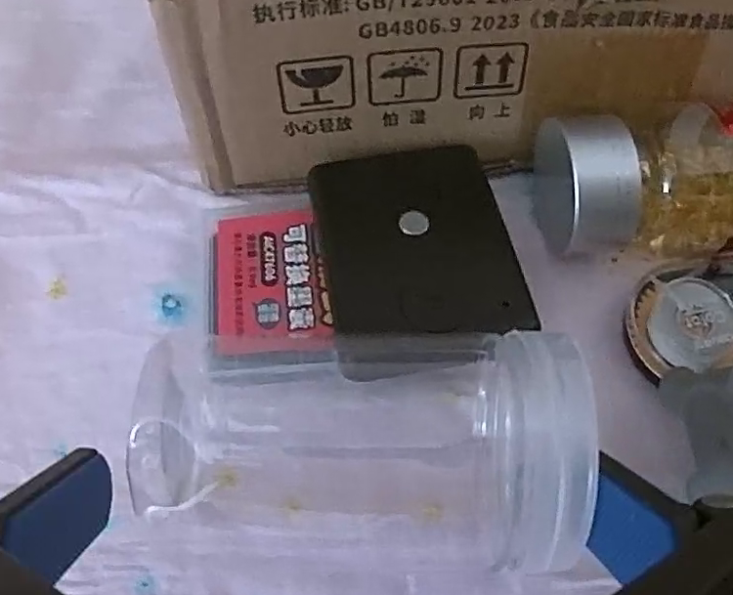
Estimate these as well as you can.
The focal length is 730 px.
In this image, which is closer: point 341,131 or point 91,469? Point 91,469.
What is the true 3D distance from point 242,274 to point 280,546? 2.9 in.
Estimate, in the real 3D scene, the distance from point 91,469 to point 266,73. 4.4 in.
How far is point 640,216 located from point 105,579? 6.6 in.
Answer this for the image: point 280,546 closer to the camera than point 242,274? True or false? True.
Tell me the distance between the camera and point 105,579. 6.3 in.
